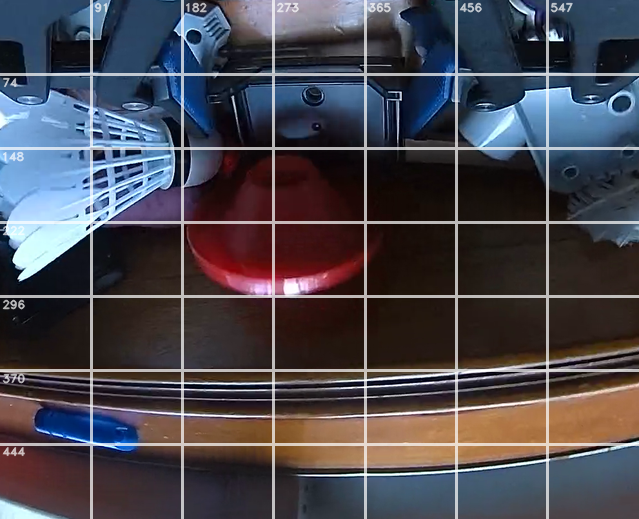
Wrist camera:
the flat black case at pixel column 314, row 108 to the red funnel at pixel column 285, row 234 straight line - 43mm
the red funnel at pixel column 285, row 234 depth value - 148mm
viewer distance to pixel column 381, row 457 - 204mm
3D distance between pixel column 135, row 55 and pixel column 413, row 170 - 131mm
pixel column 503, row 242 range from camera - 164mm
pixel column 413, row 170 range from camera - 187mm
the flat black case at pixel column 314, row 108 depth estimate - 153mm
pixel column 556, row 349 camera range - 137mm
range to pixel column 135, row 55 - 76mm
